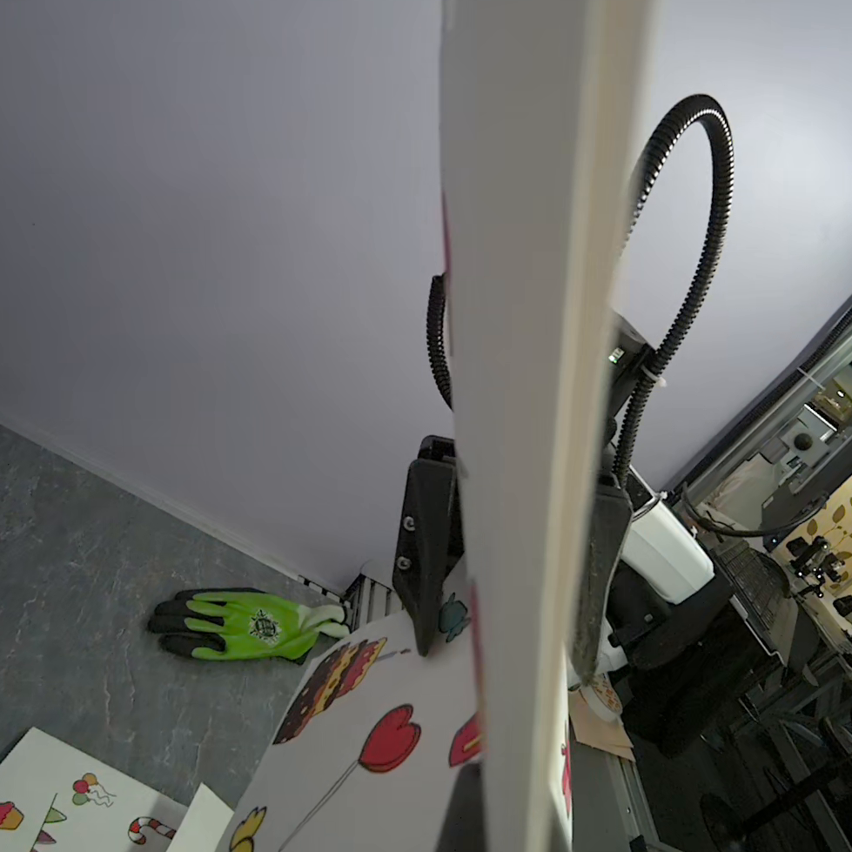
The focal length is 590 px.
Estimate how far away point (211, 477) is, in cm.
75.2
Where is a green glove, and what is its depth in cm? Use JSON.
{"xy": [212, 625], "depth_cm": 64.7}
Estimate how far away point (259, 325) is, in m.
0.677
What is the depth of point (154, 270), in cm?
64.0
